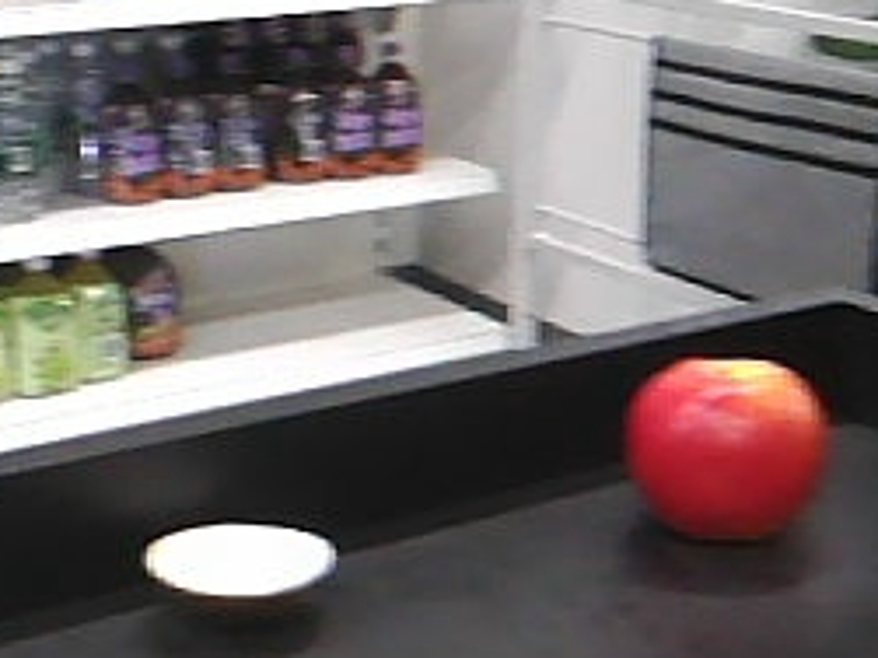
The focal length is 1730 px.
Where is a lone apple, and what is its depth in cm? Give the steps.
Pixel: (725, 446)
Endpoints: (627, 449), (827, 449)
Apparent size = 827 - 627 = 200 px
True size ≈ 9.6 cm
Distance from the camera = focal length * true size / apparent size = 1730 * 9.6 / 200 = 83.0 cm
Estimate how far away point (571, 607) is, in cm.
79.6
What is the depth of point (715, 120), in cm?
212.5
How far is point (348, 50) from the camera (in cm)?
272.4
